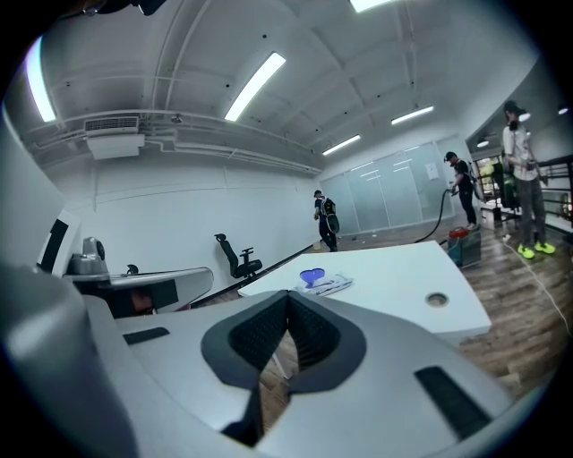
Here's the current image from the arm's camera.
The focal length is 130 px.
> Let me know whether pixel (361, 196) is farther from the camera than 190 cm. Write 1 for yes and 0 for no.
1
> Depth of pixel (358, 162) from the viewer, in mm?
Its depth is about 3957 mm.
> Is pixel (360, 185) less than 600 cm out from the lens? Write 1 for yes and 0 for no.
1
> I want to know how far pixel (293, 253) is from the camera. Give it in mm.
It's about 3666 mm away.
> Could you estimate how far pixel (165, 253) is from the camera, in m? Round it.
Around 1.75 m.
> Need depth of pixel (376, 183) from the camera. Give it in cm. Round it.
Maybe 373 cm.
